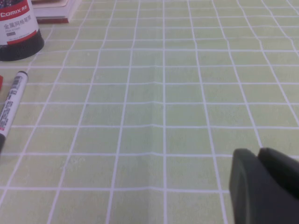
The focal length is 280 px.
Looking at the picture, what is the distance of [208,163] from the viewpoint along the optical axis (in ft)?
0.881

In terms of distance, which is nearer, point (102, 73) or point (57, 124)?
point (57, 124)

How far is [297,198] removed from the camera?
73 millimetres

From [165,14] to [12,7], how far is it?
257mm

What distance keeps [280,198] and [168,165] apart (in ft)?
0.649

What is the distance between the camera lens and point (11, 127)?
316 millimetres

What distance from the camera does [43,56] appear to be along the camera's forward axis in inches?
16.68

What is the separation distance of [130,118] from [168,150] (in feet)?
0.202

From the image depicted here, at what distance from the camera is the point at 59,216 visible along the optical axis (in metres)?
0.236

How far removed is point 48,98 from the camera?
1.152 ft

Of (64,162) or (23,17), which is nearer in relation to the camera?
(64,162)

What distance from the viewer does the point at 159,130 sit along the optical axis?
0.302m

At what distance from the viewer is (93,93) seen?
1.165ft

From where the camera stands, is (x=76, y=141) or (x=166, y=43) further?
(x=166, y=43)

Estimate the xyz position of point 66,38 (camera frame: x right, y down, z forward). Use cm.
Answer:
(-12.9, -12.6, 46.4)

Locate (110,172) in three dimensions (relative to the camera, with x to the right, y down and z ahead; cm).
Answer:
(-3.3, 5.4, 26.5)

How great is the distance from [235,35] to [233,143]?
22.8cm
